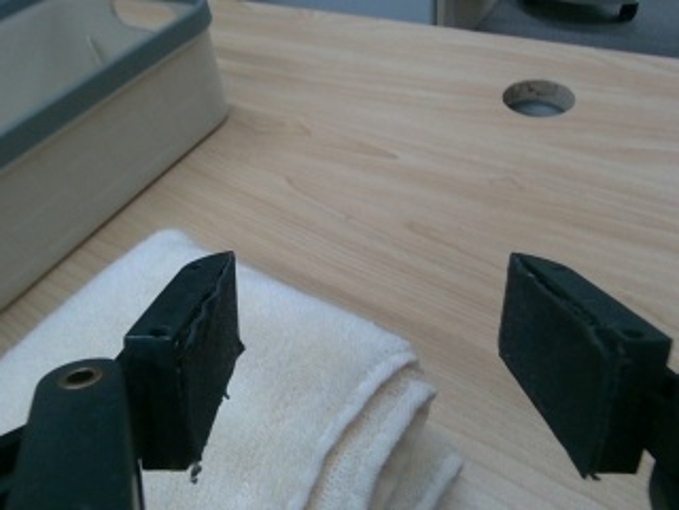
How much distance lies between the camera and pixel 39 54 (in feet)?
1.279

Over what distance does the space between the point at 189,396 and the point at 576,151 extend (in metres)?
0.295

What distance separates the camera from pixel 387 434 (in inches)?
5.39

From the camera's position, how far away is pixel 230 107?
1.247ft

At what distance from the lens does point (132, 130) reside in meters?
0.289

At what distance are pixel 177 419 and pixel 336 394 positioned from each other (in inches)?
3.20

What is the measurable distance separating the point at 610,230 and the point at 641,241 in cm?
1.6

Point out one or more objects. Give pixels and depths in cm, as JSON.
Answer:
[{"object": "bin", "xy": [41, 117], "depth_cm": 23.5}]

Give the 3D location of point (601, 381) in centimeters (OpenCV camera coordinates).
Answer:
(3.9, 1.9, 6.8)

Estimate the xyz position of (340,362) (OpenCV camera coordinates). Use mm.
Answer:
(0, 35, 149)

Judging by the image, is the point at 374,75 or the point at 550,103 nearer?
the point at 550,103

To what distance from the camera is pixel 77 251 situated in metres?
0.288

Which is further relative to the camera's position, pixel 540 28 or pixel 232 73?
pixel 540 28

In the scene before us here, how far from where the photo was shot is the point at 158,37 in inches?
10.94

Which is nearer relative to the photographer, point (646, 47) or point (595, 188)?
point (595, 188)

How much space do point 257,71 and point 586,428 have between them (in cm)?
40.9

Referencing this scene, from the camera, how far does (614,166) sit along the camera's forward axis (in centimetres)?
28.1

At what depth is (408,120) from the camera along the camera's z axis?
0.338m
